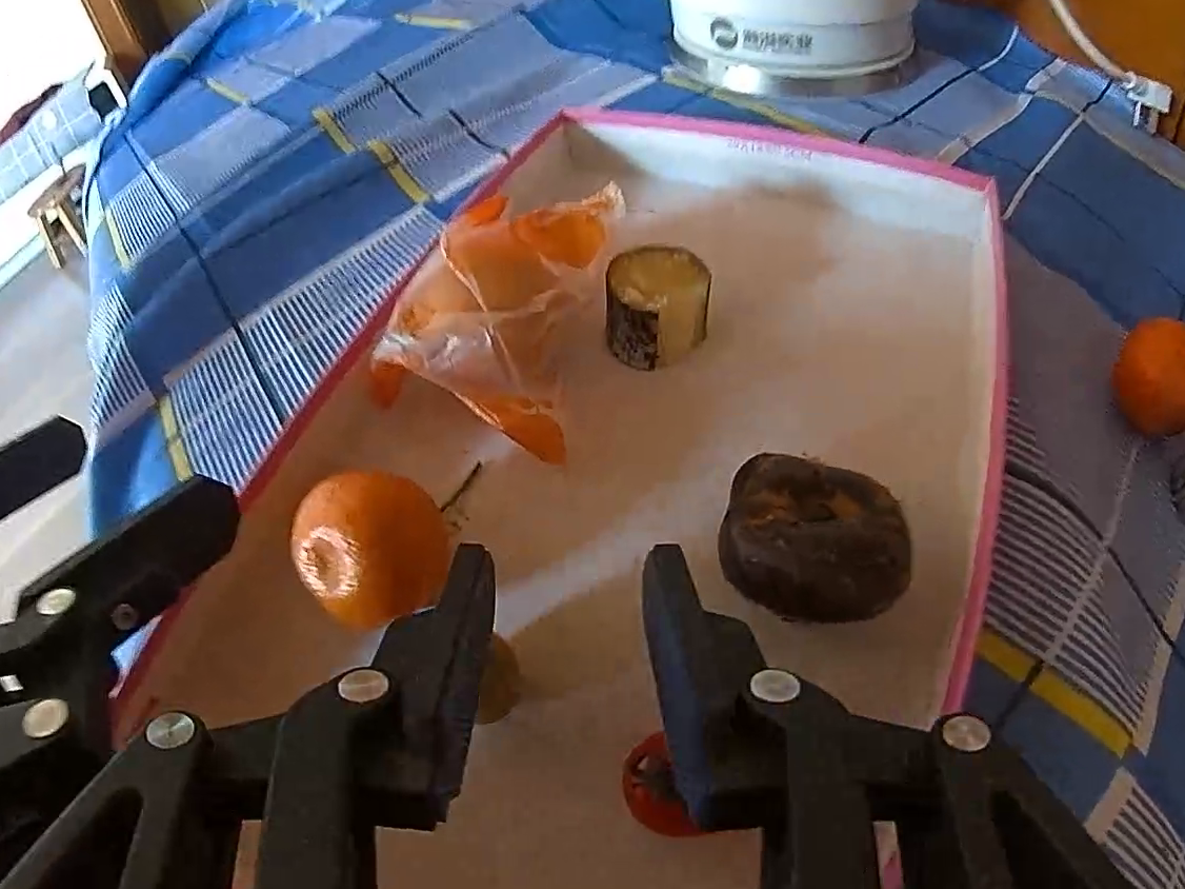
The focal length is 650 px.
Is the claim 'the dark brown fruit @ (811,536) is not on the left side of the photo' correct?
yes
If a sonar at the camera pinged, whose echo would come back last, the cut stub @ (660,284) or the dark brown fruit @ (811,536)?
the cut stub
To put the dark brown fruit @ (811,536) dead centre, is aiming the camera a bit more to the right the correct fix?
yes
